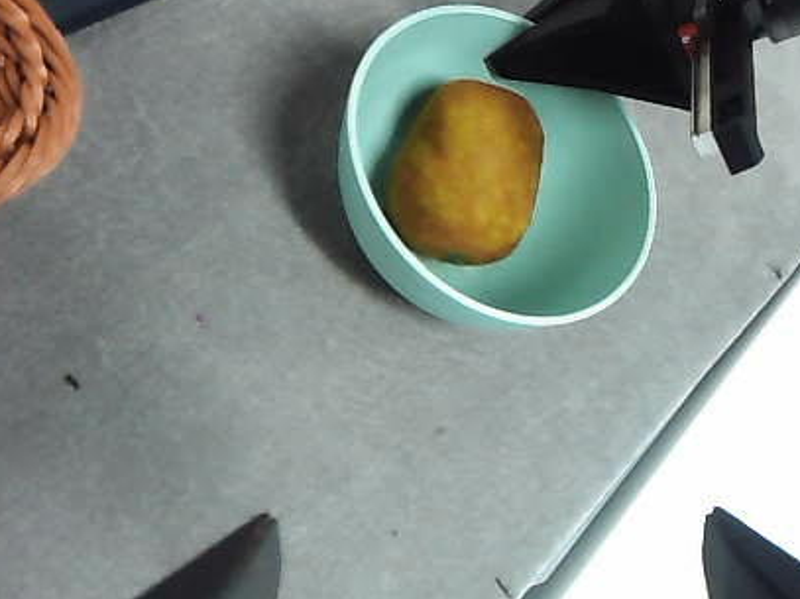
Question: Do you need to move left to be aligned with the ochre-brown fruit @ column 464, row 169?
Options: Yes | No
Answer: Yes

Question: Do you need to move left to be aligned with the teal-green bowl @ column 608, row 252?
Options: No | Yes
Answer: No

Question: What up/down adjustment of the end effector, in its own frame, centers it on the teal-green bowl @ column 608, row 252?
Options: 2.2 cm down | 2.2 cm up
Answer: 2.2 cm down

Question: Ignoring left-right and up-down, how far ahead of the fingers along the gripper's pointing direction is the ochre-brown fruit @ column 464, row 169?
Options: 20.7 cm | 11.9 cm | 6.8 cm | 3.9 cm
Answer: 20.7 cm

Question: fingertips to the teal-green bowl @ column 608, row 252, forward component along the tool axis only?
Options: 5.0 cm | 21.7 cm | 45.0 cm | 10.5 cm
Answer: 21.7 cm

